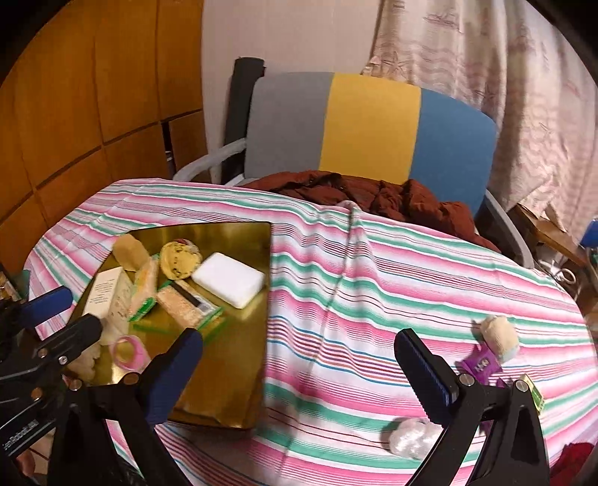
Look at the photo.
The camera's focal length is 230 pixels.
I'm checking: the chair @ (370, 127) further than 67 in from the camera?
nope

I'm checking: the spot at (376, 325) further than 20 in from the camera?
nope

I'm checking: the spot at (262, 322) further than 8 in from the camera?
yep

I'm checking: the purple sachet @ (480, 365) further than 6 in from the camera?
yep

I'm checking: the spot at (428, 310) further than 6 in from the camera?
yep

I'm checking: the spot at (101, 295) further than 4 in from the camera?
yep

